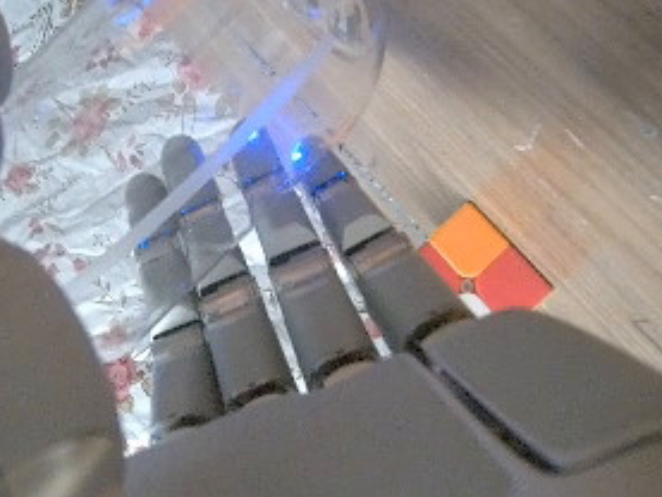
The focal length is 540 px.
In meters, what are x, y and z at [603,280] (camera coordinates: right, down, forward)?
(0.093, 0.011, 0.207)

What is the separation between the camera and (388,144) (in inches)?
11.16

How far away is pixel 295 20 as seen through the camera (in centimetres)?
12.4

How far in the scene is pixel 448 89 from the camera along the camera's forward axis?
0.197 m

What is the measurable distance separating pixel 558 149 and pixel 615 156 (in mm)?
21

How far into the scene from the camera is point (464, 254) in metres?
0.247

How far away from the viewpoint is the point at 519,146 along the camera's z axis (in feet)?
0.615

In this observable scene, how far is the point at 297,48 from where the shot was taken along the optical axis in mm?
125

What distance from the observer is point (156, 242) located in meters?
0.114

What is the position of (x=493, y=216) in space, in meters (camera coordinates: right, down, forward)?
(0.066, -0.012, 0.242)

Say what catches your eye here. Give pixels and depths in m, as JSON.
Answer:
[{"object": "bottle", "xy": [264, 3], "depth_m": 0.123}]

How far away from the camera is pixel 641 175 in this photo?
5.97 inches
